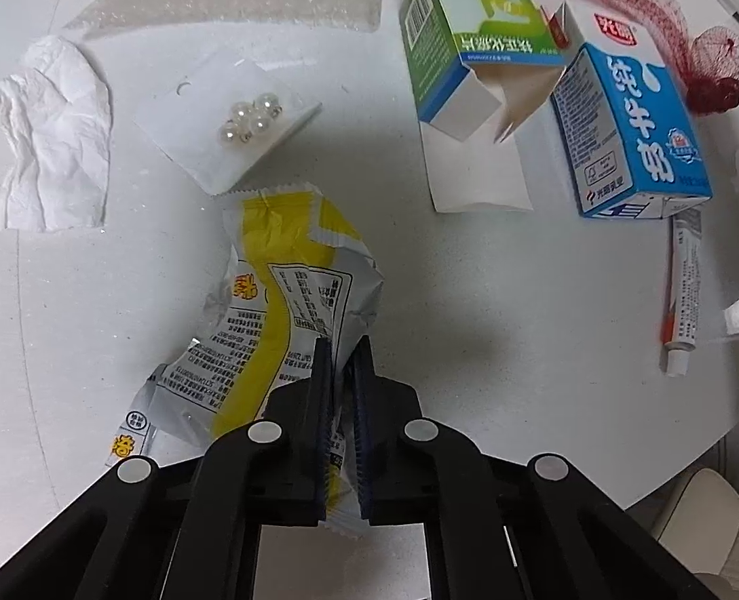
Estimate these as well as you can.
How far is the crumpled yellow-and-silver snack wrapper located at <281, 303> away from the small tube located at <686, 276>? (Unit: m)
0.206 meters
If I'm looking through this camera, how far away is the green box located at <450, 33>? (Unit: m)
0.136 meters
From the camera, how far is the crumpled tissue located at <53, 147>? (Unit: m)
0.152 meters
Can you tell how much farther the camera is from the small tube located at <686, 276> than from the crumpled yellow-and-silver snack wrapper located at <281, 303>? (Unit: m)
0.047 meters
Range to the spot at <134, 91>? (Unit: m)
0.165 meters
